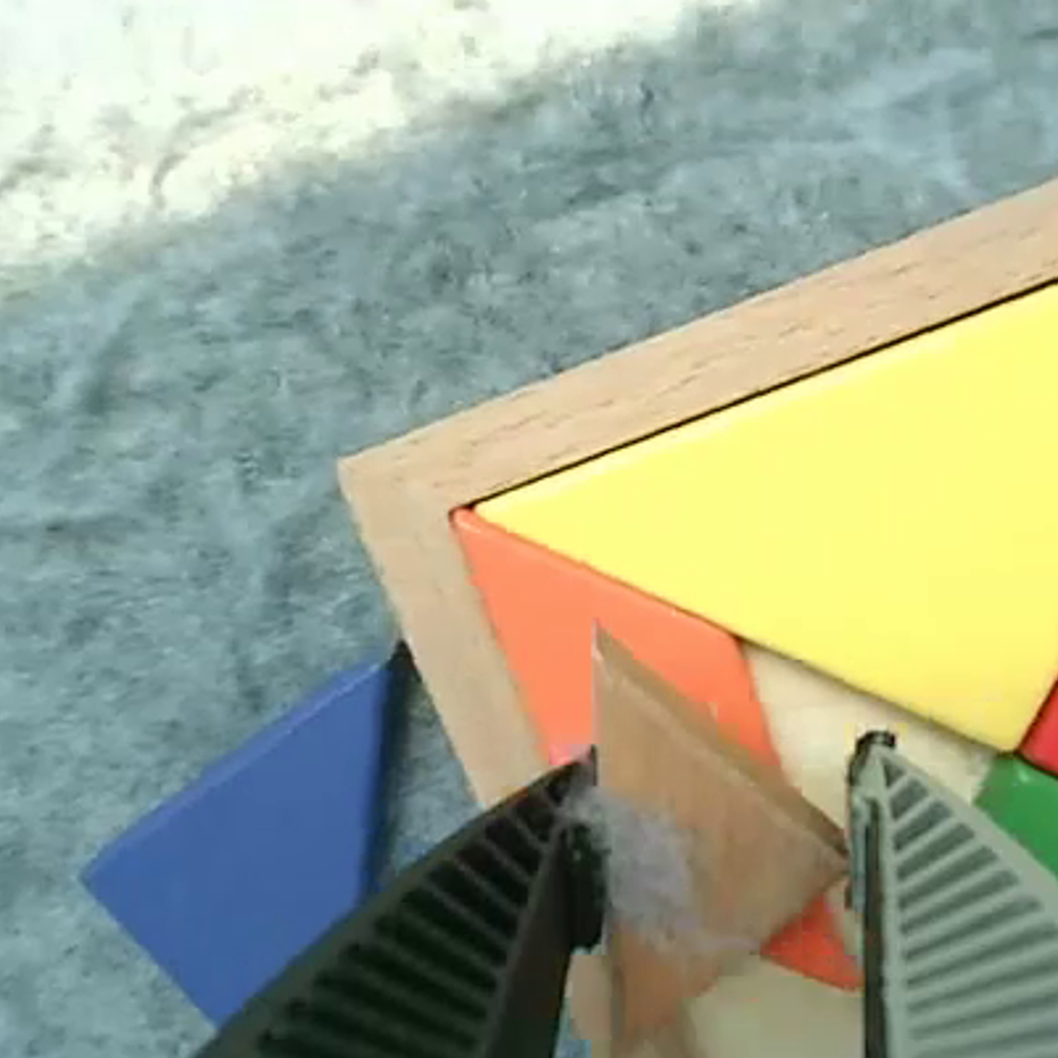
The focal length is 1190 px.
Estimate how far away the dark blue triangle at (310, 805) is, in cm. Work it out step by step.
True span: about 4.0 cm
Edge pixels: (146, 949), (405, 724)
Apparent span = sqrt((405 - 146)^2 + (949 - 724)^2) = 343 px
Distance from the camera = focal length * true span / apparent span = 1190 * 4.0 / 343 = 13.9 cm
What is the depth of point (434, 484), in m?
0.13
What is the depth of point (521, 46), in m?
0.13
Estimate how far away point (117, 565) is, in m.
0.14
